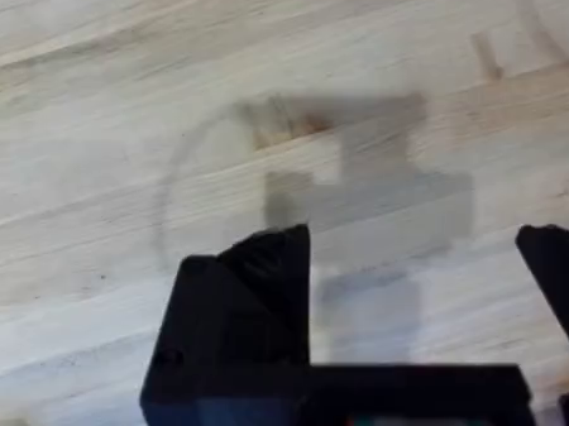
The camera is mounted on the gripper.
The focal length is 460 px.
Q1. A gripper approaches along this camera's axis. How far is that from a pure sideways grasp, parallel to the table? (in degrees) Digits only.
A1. 82

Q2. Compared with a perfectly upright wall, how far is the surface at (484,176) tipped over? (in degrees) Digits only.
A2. 90

